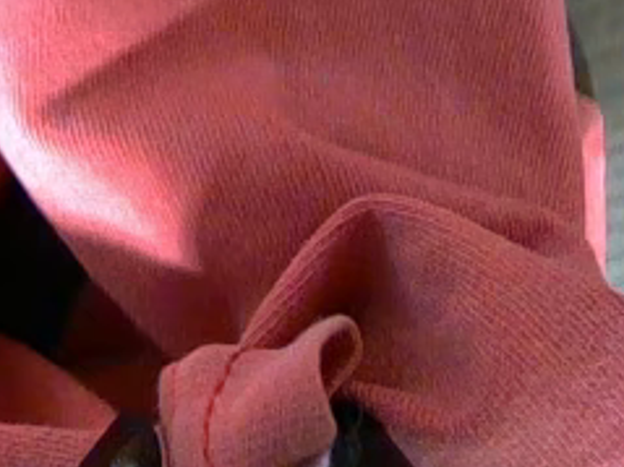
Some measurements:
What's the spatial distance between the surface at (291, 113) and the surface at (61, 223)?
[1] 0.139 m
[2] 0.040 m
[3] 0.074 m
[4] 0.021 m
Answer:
[2] 0.040 m
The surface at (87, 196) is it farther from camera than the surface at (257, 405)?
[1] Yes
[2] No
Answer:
[1] Yes
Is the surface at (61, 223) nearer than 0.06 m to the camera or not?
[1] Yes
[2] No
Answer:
[2] No
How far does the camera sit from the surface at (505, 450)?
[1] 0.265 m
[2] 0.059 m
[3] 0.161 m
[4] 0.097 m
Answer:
[4] 0.097 m
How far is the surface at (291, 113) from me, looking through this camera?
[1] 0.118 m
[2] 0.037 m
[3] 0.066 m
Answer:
[1] 0.118 m
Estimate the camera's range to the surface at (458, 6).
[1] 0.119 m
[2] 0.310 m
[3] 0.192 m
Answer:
[1] 0.119 m
